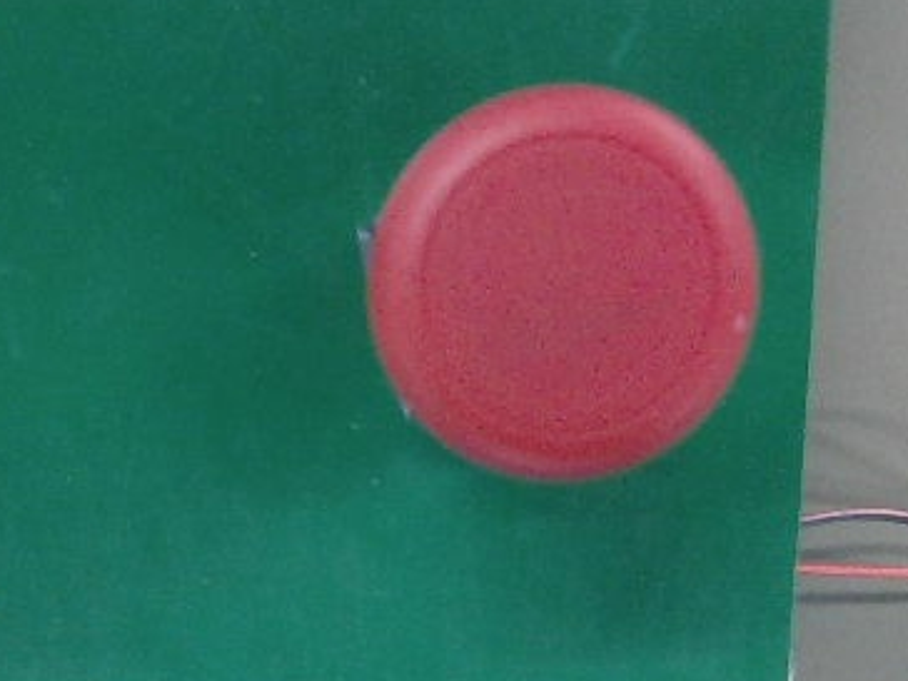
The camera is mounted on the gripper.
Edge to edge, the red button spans 56 millimeters.
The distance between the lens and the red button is 158 millimeters.
